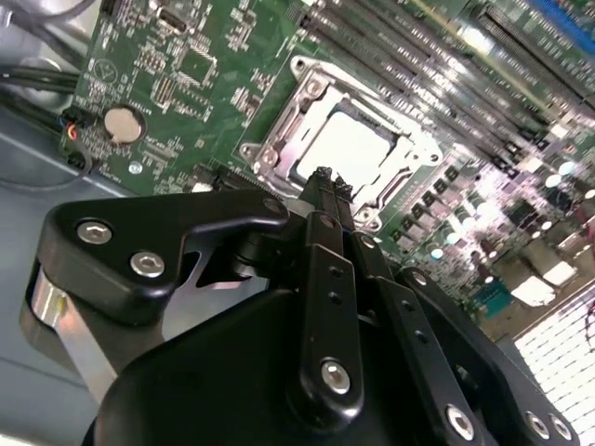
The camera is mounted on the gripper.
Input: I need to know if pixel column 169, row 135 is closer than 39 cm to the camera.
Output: yes
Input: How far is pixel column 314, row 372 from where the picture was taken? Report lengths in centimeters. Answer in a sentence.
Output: Pixel column 314, row 372 lies at roughly 6.1 cm from the camera.
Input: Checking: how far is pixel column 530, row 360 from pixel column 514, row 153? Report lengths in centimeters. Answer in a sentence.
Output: The estimated distance from pixel column 514, row 153 to pixel column 530, row 360 is 12.9 cm.
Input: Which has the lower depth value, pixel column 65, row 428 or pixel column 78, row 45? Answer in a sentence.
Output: Of pixel column 65, row 428 and pixel column 78, row 45, the one in front from the camera's view is pixel column 65, row 428.
